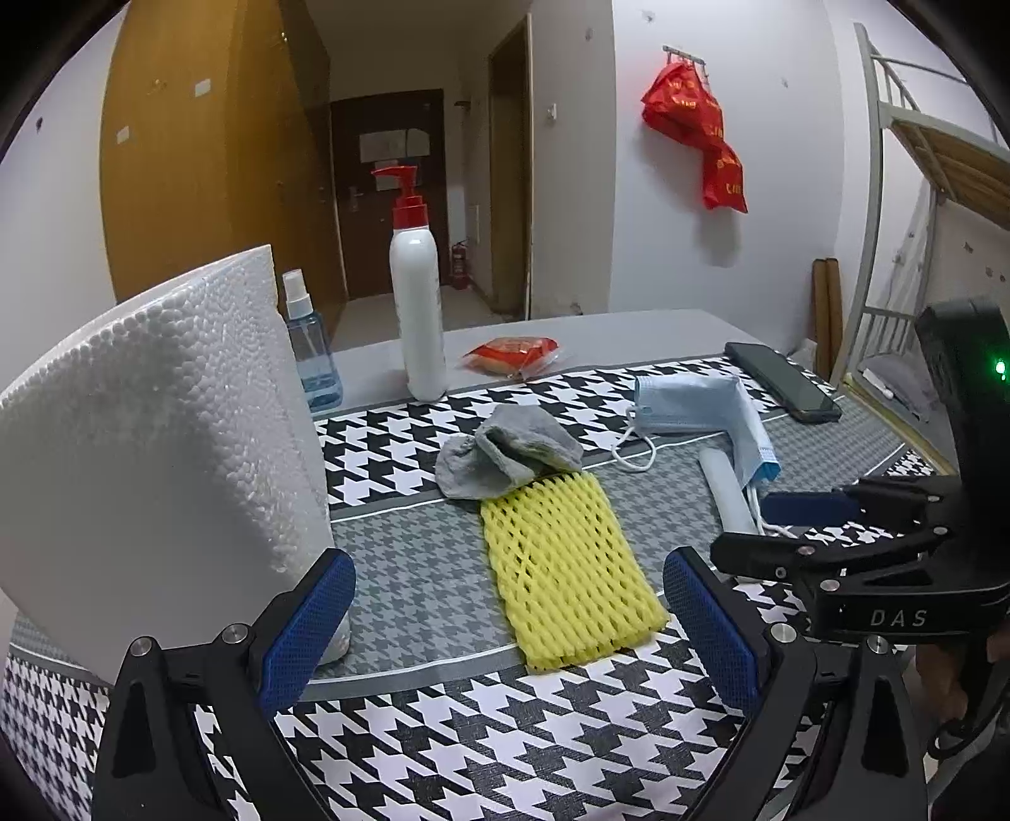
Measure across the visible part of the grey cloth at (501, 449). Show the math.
True span ≈ 8.7 cm
Edges: (435, 472), (563, 429)
Span in the image = sqrt((563 - 435)^2 + (472 - 429)^2) = 135 px
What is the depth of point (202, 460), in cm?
7.6
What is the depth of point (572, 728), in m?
0.124
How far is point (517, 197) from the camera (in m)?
2.311
